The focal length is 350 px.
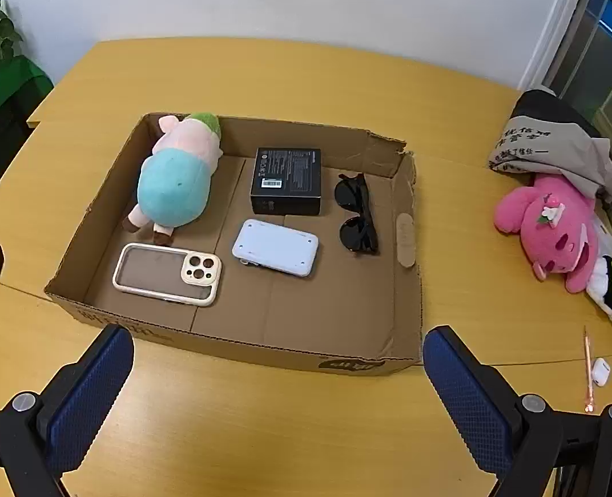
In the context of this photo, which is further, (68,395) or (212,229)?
(212,229)

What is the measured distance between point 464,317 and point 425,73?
0.658 meters

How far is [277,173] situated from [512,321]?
0.440 meters

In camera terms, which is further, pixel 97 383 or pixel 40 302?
pixel 40 302

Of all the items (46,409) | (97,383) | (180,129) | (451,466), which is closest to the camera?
(46,409)

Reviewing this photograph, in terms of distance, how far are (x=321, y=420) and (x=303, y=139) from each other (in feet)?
1.379

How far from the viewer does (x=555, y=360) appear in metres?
0.453

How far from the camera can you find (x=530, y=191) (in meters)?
0.558

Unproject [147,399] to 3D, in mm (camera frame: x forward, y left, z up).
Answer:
(383, 195, -195)

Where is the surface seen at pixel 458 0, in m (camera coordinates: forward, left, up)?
(0.656, -0.399, 0.607)

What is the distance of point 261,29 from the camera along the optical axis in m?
0.804

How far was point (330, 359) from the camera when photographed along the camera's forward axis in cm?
36.3

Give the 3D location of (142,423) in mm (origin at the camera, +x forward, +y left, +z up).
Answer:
(366, 198, -223)

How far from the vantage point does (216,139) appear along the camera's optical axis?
507 millimetres

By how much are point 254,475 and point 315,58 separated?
2.851ft

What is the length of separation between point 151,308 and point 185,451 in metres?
0.195

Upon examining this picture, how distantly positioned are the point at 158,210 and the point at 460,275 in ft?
1.501

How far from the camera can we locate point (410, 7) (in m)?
0.702

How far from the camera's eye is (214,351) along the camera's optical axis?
393 millimetres

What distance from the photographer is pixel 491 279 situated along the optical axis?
51.7 centimetres

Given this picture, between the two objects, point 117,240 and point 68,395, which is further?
point 117,240

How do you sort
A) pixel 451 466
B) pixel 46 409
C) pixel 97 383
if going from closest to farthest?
pixel 46 409
pixel 97 383
pixel 451 466

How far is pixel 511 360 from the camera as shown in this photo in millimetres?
451
